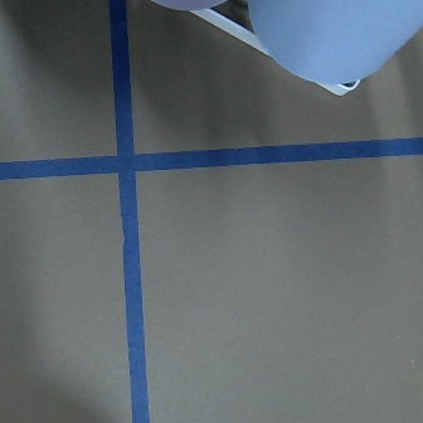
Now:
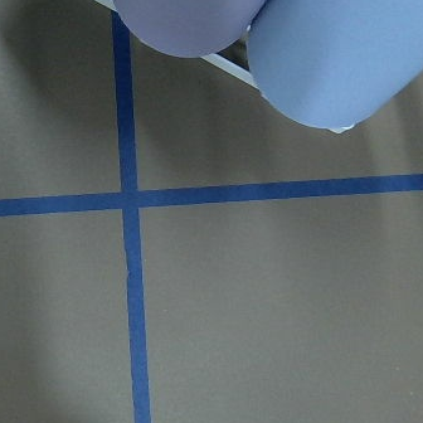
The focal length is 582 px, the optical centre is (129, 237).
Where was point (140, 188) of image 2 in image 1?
[137, 151]
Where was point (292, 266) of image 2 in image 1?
[292, 231]
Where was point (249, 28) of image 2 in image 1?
out of view
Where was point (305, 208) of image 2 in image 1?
[305, 172]
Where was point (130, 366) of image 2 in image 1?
[126, 334]
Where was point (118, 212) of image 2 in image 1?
[114, 176]
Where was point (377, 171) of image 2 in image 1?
[379, 134]
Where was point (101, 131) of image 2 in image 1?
[96, 92]
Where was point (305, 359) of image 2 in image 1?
[304, 326]
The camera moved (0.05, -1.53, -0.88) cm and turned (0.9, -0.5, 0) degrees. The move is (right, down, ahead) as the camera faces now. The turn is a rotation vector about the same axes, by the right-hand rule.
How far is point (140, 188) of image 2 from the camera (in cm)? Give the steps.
In image 1: (137, 151)
Lens distortion: small
Corrected for the turn = (137, 151) rotated by (-0.9, 0.5, 0) degrees = (142, 160)
Parallax in y = 160 - 188 = -28 px
Pixels from centre = 160 - 237 = -77 px
Depth = (focal length * move down - pixels from centre * move ahead) / parallax = (582 * (-1.53) - (-77) * (-0.88)) / (-28) = (-890.46 - 67.76) / (-28) = -958.22 / (-28) = 34.2 cm
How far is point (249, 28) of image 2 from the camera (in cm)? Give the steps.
In image 1: out of view, so can't triangulate
Depth by eye ≈ 29.1 cm
